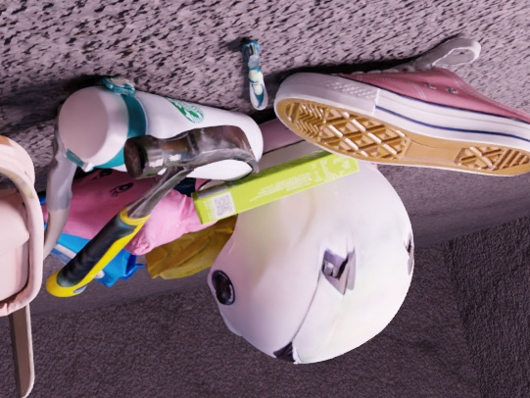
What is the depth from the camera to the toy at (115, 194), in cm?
93.3
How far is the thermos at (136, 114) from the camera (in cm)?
75.1
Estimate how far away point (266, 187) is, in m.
0.852
